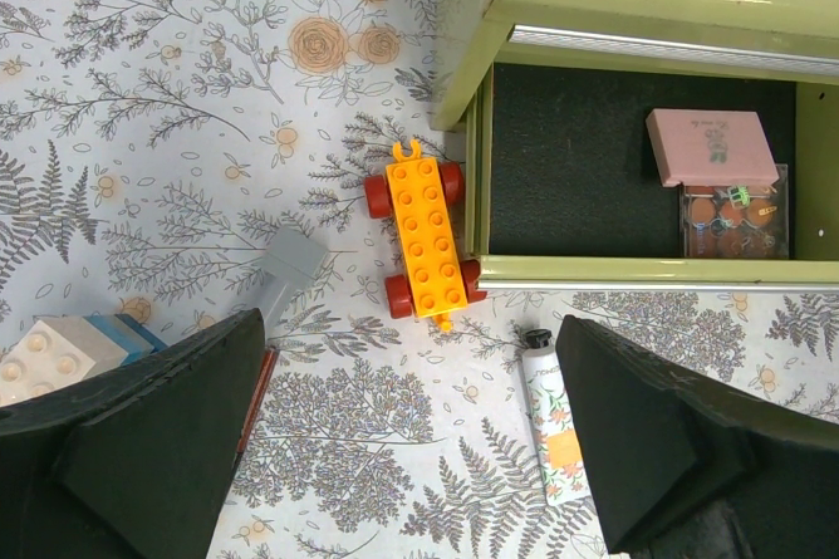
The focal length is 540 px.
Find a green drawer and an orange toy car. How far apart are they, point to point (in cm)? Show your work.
Green drawer: at (829, 266), depth ~ 30.8 cm
Orange toy car: at (418, 187), depth ~ 33.0 cm
Gap in the image plane ~ 24.2 cm
Depth gap = 33.0 - 30.8 = 2.2 cm
Total distance = sqrt(gap in the image plane**2 + depth gap**2) = sqrt(24.2**2 + 2.2**2) = 24.3 cm
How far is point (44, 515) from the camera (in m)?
0.06
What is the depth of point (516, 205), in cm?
34.7
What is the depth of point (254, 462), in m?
0.34
